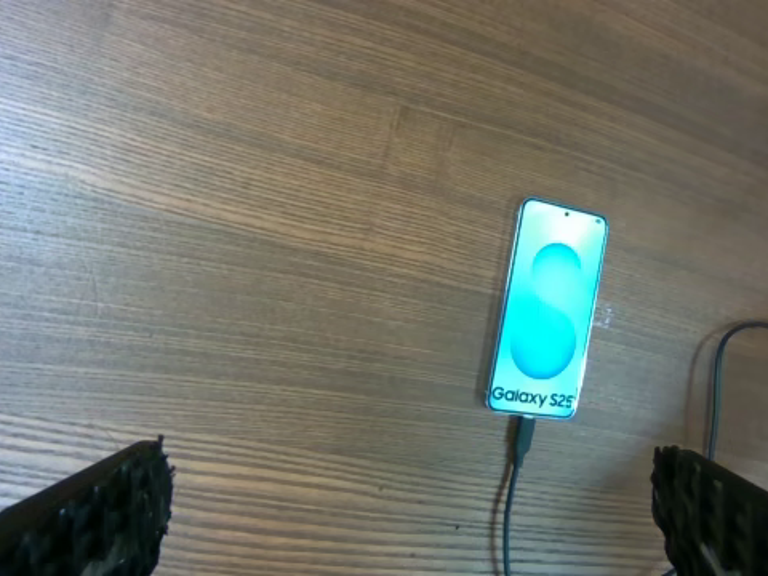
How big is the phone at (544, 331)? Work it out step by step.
Physical span: about 14.5 cm
Endpoints: (530, 415), (565, 206)
Apparent span = sqrt((565 - 530)^2 + (415 - 206)^2) = 212 px
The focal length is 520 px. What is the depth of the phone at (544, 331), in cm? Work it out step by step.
Depth = focal length * physical span / apparent span = 520 * 14.5 / 212 = 35.6 cm
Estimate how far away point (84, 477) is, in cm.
7.5
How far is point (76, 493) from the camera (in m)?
0.071
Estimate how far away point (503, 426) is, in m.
0.360
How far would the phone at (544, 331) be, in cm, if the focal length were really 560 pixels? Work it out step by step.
Depth = focal length * physical span / apparent span = 560 * 14.5 / 212 = 38.3 cm
